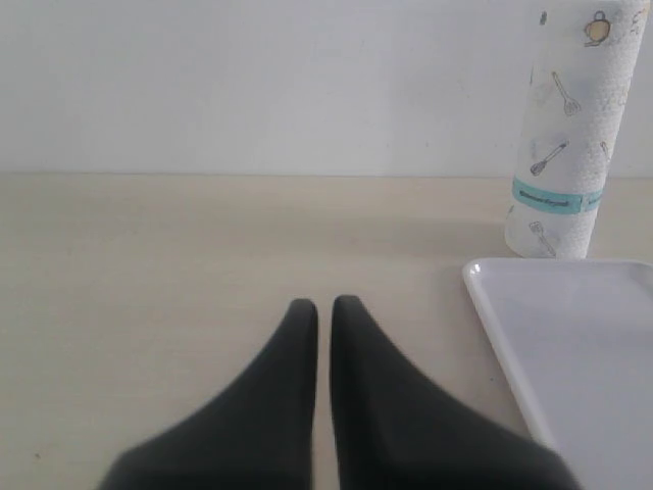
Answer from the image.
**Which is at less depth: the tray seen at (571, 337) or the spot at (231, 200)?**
the tray seen at (571, 337)

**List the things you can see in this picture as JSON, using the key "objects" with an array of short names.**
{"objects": ["paper towel roll", "white tray", "tabletop", "wall", "dark gripper fingers"]}

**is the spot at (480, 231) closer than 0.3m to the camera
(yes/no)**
no

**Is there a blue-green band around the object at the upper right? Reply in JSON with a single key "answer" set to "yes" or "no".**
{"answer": "yes"}

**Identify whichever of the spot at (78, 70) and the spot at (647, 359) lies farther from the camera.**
the spot at (78, 70)

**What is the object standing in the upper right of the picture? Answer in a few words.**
a roll of paper towels

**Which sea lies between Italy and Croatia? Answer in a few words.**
the Adriatic Sea

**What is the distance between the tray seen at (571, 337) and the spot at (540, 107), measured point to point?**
0.200m

